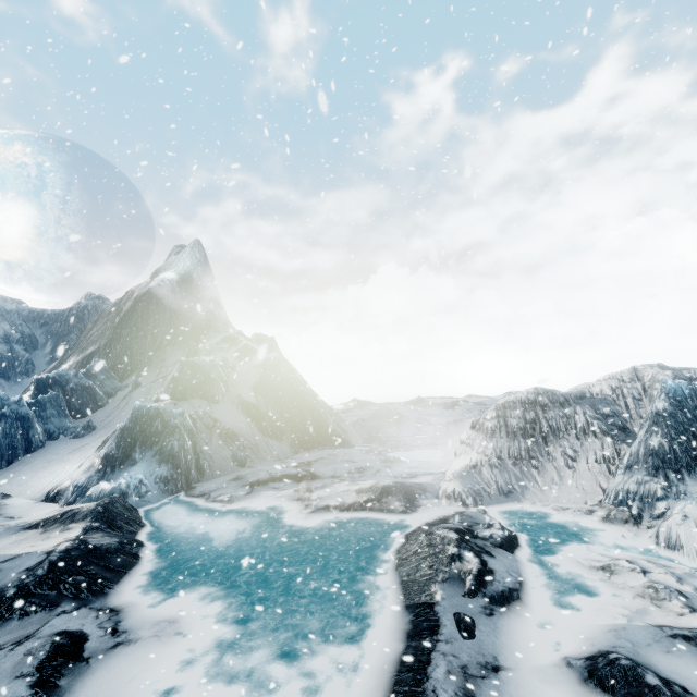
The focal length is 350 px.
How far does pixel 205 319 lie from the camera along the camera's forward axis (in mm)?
48906

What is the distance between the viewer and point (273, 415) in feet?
113

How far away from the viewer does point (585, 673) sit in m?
6.58

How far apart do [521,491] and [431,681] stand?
12507mm

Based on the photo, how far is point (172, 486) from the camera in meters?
22.8

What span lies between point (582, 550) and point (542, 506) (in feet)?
14.0

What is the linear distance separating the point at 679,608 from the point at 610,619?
160cm

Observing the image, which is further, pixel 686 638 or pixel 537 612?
pixel 537 612

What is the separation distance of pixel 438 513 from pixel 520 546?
13.9 feet

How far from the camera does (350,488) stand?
19.5m

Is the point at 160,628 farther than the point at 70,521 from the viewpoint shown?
No

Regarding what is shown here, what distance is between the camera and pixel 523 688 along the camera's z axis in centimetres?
652

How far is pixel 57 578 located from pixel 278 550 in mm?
6916

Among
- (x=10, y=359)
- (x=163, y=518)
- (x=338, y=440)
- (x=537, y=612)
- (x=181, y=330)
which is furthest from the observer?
(x=10, y=359)

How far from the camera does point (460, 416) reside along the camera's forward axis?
47844 mm

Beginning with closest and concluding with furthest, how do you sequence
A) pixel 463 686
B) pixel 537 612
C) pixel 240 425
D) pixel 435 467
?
pixel 463 686 → pixel 537 612 → pixel 435 467 → pixel 240 425

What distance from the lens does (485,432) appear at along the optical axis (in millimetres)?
20234

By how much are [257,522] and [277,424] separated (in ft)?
56.0

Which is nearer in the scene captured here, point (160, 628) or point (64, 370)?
point (160, 628)

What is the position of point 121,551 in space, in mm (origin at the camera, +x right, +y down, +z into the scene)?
(-8598, 7690, 13195)

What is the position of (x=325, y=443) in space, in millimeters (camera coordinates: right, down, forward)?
(-2377, 9673, 35375)

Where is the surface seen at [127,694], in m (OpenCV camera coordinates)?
(-4.49, 7.04, 7.09)

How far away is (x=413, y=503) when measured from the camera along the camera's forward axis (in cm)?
1681
